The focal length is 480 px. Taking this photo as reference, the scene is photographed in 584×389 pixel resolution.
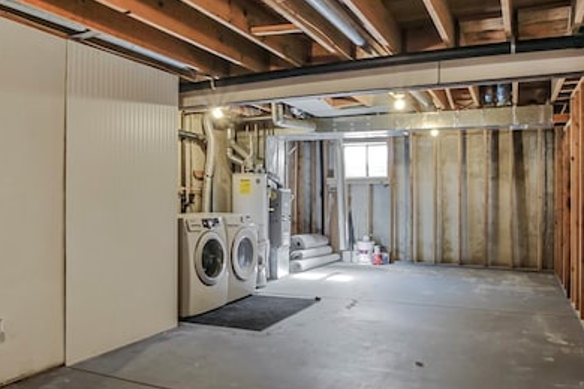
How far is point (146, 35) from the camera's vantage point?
3673 mm

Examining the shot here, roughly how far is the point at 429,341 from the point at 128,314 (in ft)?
8.21

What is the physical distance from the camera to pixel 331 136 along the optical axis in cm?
758

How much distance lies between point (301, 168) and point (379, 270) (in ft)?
8.45

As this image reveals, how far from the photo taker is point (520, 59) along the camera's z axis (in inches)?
142

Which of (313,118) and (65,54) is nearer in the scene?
(65,54)

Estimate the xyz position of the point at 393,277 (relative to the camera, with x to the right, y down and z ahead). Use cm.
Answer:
(147, 122, 708)

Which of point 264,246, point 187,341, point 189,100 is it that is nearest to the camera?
point 187,341

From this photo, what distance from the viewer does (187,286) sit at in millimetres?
4712

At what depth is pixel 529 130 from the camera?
7915 millimetres

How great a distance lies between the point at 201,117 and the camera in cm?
657

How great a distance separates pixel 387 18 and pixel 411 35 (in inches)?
21.0

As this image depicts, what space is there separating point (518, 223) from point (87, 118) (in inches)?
271

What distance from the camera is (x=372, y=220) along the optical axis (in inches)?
349

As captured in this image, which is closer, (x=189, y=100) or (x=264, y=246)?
(x=189, y=100)

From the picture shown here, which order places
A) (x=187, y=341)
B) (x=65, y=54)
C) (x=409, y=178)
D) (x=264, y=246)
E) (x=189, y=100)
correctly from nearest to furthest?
1. (x=65, y=54)
2. (x=187, y=341)
3. (x=189, y=100)
4. (x=264, y=246)
5. (x=409, y=178)

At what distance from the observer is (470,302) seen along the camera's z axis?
543 cm

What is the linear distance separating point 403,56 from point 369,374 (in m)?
2.43

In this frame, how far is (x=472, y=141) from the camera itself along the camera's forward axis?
819 centimetres

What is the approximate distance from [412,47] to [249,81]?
1464 millimetres

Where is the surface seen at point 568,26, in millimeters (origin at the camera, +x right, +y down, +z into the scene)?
(2019, -1237, 3616)

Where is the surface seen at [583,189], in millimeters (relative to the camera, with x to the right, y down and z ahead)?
(2630, -47, 4469)
